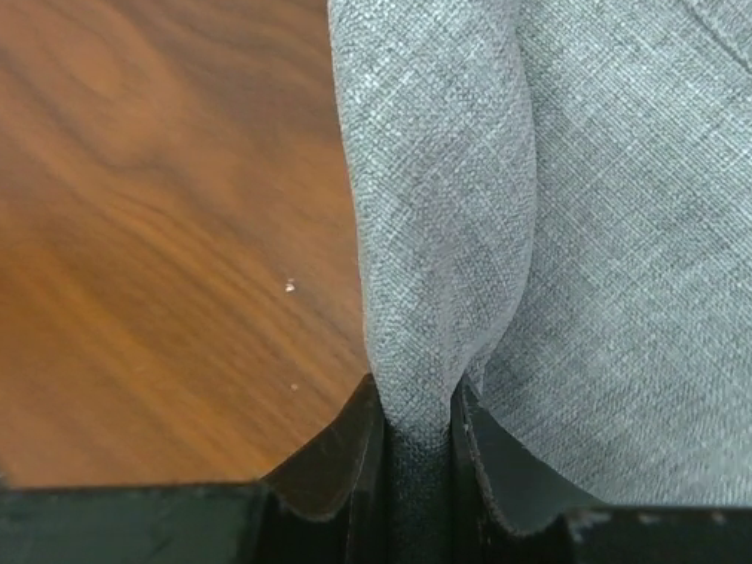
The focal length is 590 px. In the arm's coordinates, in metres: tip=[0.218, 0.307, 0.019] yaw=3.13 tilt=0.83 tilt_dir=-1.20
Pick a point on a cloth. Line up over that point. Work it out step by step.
Cloth: pixel (617, 155)
Where the gripper would land: (433, 380)
Gap right in the image ≈ 0.045 m
Gap up in the image ≈ 0.057 m
Image right, in the arm's axes = (cos(yaw), sin(yaw)) = (cos(3.13), sin(3.13)) = (-1.000, 0.012)
Image up, in the arm's axes = (-sin(yaw), cos(yaw)) = (-0.012, -1.000)
Move = gap right * image right + gap up * image up = 0.045 * (-1.000, 0.012) + 0.057 * (-0.012, -1.000) = (-0.046, -0.056) m
Target = tip + move = (0.218, 0.307) + (-0.046, -0.056) = (0.172, 0.251) m
Distance to move = sqrt((-0.046)^2 + (-0.056)^2) = 0.072 m
Lined up before moving (within 0.02 m)? 0.072 >= 0.02, so no
